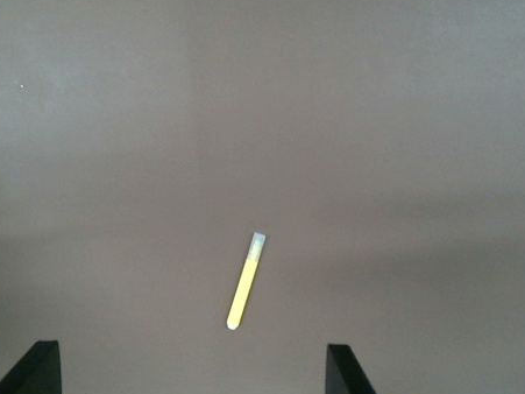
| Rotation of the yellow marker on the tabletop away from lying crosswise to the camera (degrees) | 73 |
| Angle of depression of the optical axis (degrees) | 80 |
